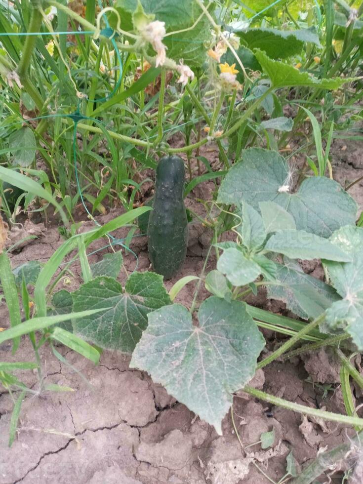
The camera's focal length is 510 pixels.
The estimated length of the cucumber seen at column 168, row 218 is 153 millimeters.
The physical width of the cucumber seen at column 168, row 218 comes out to 47 millimeters.
Edge to edge, the green grass blade seen at column 15, row 418 spans 7 millimeters.
